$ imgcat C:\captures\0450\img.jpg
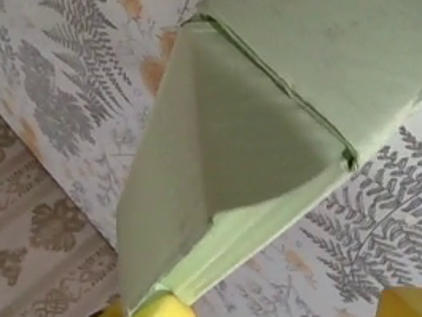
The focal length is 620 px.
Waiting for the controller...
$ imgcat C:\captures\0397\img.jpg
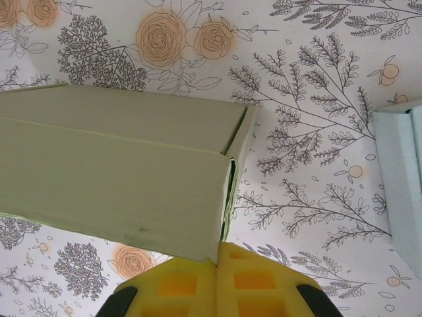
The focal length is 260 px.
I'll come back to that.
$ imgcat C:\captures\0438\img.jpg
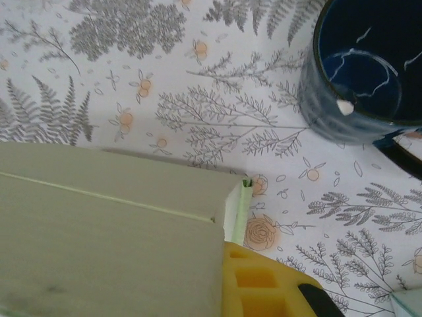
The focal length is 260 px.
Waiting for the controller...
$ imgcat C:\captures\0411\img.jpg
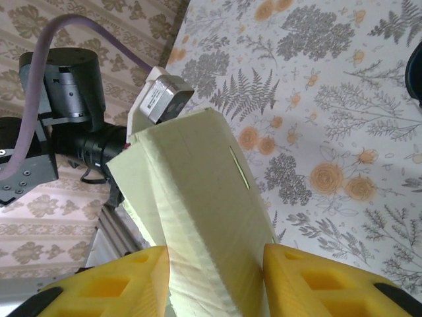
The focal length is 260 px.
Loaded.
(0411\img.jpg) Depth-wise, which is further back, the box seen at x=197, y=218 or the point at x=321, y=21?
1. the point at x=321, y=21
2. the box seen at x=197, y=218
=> 1
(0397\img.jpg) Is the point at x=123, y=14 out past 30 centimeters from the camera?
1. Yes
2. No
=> 2
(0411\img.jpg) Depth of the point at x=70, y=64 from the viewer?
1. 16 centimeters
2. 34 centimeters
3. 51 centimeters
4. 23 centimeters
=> 4
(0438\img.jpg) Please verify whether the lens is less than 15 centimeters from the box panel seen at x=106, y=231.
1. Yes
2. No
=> 1
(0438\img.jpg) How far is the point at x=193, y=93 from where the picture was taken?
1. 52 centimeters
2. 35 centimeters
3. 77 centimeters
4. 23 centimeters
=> 4
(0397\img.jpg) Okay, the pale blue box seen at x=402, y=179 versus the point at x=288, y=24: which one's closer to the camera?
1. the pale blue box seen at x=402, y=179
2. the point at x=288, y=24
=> 1
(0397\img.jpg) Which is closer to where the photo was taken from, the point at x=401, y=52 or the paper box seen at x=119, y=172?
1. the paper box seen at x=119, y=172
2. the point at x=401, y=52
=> 1
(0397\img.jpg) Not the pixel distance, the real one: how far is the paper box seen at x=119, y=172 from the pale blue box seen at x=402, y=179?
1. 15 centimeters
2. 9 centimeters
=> 1
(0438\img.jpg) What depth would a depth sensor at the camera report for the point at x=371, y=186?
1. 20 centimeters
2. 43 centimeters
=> 1
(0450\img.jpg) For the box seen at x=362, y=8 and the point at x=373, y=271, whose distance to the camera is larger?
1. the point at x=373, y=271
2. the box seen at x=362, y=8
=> 1
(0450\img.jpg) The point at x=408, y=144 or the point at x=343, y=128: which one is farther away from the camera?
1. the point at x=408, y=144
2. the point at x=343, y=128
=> 1
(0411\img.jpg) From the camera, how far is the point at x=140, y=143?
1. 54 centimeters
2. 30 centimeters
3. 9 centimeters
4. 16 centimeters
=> 3
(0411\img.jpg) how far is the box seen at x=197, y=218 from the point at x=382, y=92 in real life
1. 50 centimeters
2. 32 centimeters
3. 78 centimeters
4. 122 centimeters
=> 2
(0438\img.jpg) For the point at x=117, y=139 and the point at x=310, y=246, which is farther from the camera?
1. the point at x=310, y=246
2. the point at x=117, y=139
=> 2
